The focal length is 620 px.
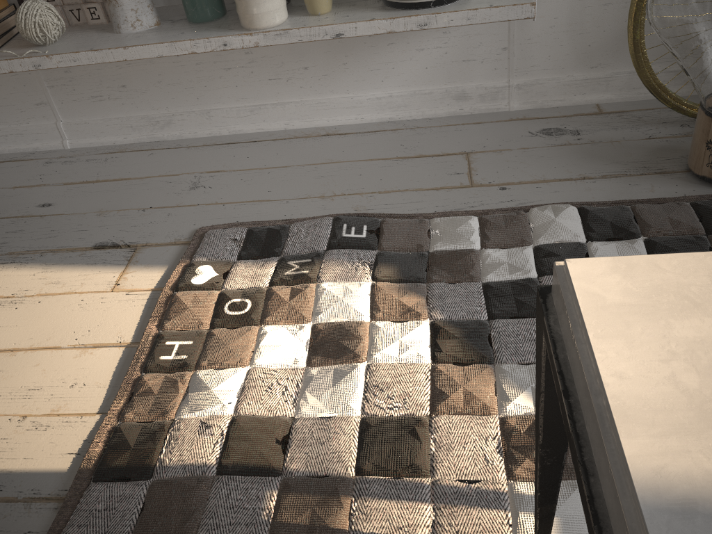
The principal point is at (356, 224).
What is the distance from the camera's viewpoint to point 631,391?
37 centimetres

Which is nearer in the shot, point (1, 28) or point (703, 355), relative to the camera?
point (703, 355)

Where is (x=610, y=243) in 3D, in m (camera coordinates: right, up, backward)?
(0.51, -0.04, -1.22)

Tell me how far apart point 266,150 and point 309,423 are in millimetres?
959

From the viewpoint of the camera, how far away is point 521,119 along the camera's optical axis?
1710 mm

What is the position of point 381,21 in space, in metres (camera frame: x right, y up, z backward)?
(0.06, 0.45, -1.35)

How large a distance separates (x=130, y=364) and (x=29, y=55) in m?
0.83

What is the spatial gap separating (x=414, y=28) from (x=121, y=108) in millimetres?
994

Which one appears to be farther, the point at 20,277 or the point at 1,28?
the point at 1,28

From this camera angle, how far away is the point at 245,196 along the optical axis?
62.3 inches

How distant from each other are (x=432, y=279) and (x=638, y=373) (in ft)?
2.70

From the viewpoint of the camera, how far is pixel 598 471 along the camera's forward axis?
0.38 meters

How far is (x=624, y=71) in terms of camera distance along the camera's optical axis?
169cm

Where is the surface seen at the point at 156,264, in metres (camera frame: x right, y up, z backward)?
(-0.45, -0.09, -1.39)

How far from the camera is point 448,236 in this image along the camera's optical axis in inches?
51.4

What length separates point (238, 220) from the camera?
149 centimetres

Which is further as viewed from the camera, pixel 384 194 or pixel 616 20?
pixel 616 20

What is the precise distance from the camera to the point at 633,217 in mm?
1277

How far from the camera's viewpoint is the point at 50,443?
3.38 ft

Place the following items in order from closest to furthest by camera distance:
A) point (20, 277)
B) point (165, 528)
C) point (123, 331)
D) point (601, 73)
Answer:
point (165, 528) → point (123, 331) → point (20, 277) → point (601, 73)

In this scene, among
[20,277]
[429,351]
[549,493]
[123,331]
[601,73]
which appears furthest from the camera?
[601,73]

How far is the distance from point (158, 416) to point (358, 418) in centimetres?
34

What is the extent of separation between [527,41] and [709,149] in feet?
1.84
